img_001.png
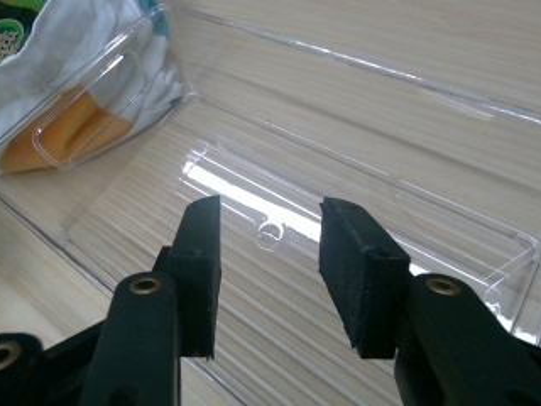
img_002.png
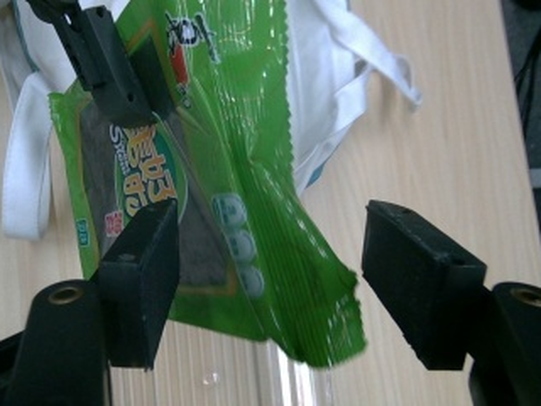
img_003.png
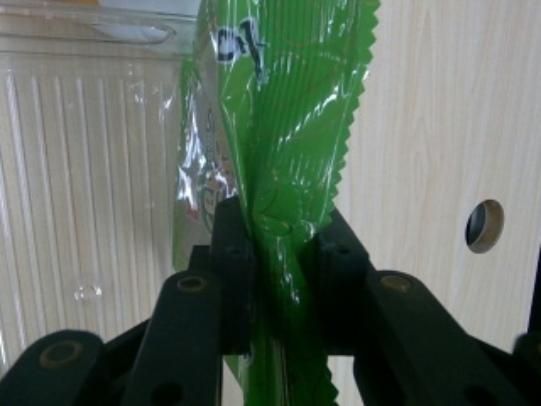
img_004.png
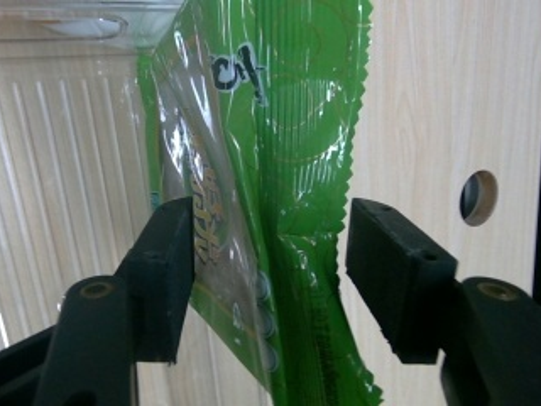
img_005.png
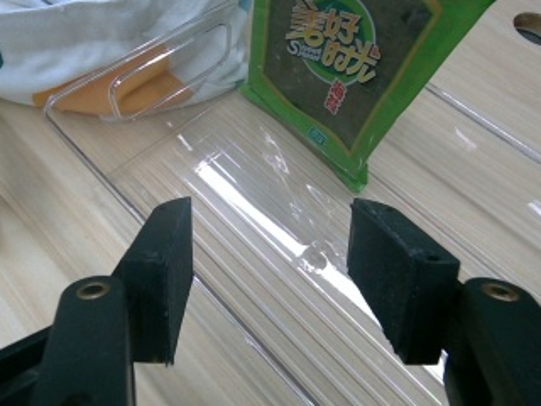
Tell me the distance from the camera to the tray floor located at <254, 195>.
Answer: Roughly 24.0 centimetres.
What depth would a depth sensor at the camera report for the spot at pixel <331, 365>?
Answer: Its depth is about 19.8 centimetres.
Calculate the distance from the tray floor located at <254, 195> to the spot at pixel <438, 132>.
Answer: Roughly 15.2 centimetres in a straight line.
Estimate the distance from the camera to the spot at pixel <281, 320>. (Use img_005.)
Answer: It's about 20.5 centimetres away.
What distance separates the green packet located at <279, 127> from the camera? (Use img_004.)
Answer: Depth: 7.6 centimetres.
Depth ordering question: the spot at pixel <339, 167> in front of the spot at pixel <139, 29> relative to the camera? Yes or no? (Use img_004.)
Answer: yes
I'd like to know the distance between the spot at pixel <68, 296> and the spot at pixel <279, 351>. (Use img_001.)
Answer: approx 13.4 centimetres
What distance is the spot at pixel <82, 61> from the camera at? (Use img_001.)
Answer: 21.3 centimetres from the camera.
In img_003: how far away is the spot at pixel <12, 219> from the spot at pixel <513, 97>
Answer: 37.8 centimetres or so.
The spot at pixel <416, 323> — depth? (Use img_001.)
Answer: Looks like 6.8 centimetres.
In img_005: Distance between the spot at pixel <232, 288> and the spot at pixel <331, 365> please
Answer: ~6.7 centimetres
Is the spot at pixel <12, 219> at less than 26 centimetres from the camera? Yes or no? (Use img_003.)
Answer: yes
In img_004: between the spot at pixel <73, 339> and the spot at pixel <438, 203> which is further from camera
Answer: the spot at pixel <438, 203>
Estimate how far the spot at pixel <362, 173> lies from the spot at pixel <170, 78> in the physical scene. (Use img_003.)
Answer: 14.8 centimetres
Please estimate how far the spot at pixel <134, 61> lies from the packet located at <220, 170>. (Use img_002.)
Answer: Around 5.4 centimetres, point to point.
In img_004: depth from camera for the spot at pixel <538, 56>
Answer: Close to 33.6 centimetres.
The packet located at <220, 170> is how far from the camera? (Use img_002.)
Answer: The depth is 11.2 centimetres.
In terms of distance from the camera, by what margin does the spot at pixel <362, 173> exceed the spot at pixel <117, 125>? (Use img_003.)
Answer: Around 7.8 centimetres, I think.
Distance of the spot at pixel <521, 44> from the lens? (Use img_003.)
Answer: I'd say 31.5 centimetres.
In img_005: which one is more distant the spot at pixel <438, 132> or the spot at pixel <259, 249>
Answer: The spot at pixel <438, 132> is farther.
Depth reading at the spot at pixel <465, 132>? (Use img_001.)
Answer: It's 25.2 centimetres away.
